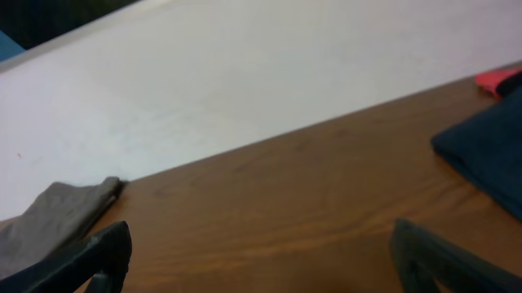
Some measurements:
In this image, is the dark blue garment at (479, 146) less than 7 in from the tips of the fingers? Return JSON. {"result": false}
